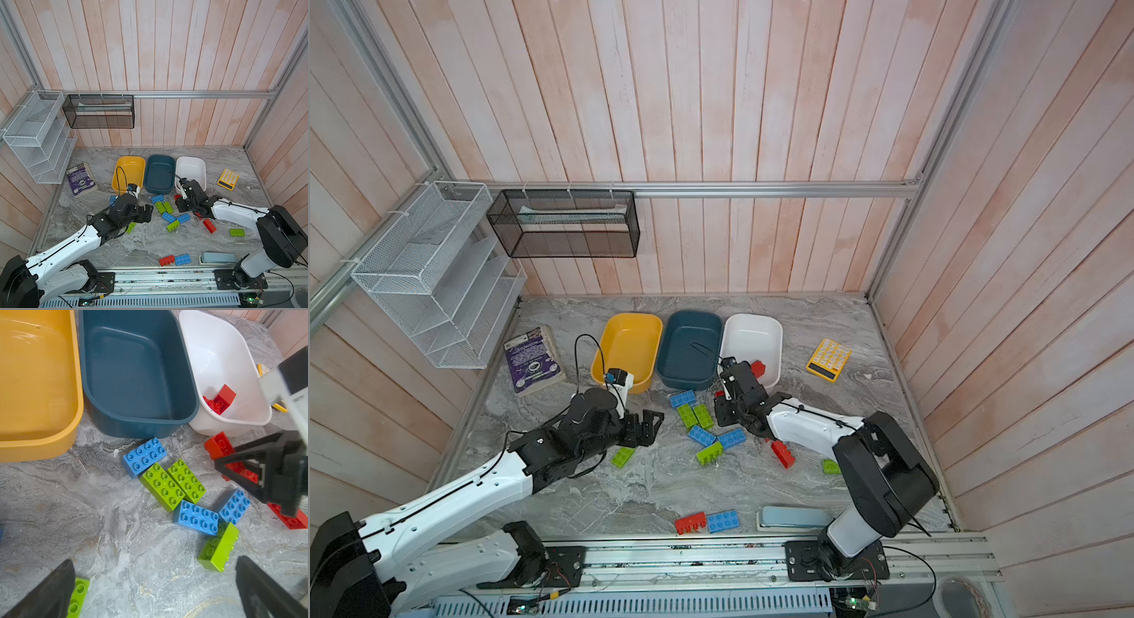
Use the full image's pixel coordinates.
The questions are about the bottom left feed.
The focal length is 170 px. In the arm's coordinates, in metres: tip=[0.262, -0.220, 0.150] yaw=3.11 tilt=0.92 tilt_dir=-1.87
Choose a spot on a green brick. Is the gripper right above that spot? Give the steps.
Green brick: pixel (77, 596)
Spot straight below the gripper: (117, 557)
Error right in the image: about -0.040 m
Error up in the image: about -0.033 m
Image right, in the arm's axes = (cos(yaw), sin(yaw)) = (cos(3.11), sin(3.11)) = (-1.000, 0.032)
Image up, in the arm's axes = (-sin(yaw), cos(yaw)) = (-0.032, -1.000)
Move = error right * image right + error up * image up = -0.040 * (-1.000, 0.032) + (-0.033) * (-0.032, -1.000) = (0.041, 0.032) m
New position = tip + move = (0.262, -0.220) + (0.041, 0.032) = (0.303, -0.188) m
Length of the move = sqrt(0.041^2 + 0.032^2) = 0.052 m
Lined up (within 0.02 m)? 0.052 >= 0.02, so no
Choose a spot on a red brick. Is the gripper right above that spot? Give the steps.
Red brick: pixel (219, 445)
Spot straight below the gripper: (117, 557)
Error right in the image: about 0.161 m
Error up in the image: about 0.163 m
Image right, in the arm's axes = (cos(yaw), sin(yaw)) = (cos(3.11), sin(3.11)) = (-1.000, 0.032)
Image up, in the arm's axes = (-sin(yaw), cos(yaw)) = (-0.032, -1.000)
Move = error right * image right + error up * image up = 0.161 * (-1.000, 0.032) + 0.163 * (-0.032, -1.000) = (-0.166, -0.158) m
New position = tip + move = (0.262, -0.220) + (-0.166, -0.158) = (0.096, -0.378) m
Length of the move = sqrt((-0.166)^2 + (-0.158)^2) = 0.229 m
Lined up (within 0.02 m)? 0.229 >= 0.02, so no
